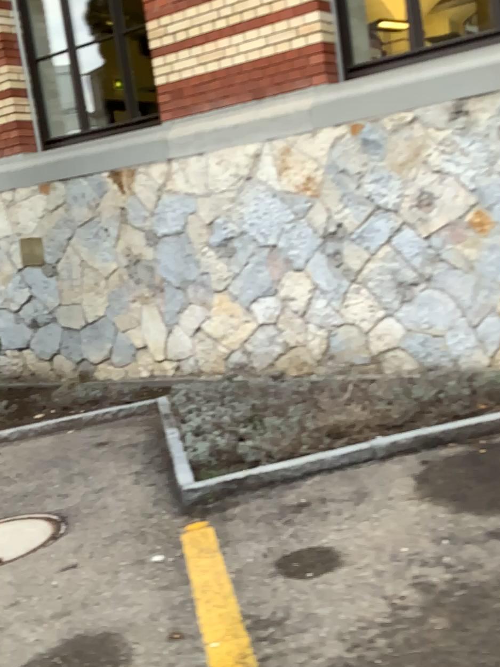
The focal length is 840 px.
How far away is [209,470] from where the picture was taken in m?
4.44

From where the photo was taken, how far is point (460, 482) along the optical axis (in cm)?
376

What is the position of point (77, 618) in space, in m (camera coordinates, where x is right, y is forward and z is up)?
(-0.63, 3.14, -1.04)

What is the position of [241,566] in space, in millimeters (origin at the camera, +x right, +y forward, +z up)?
(-34, 3329, -906)

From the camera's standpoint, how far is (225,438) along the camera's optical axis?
457 cm

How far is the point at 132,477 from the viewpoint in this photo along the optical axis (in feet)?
15.6

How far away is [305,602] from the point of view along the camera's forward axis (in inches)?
116

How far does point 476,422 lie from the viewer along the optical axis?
447cm

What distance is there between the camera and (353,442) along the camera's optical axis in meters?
4.54

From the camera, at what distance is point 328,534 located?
3474 millimetres

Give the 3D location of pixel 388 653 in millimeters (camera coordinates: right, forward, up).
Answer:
(412, 2530, -948)

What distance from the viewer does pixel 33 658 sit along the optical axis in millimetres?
2904
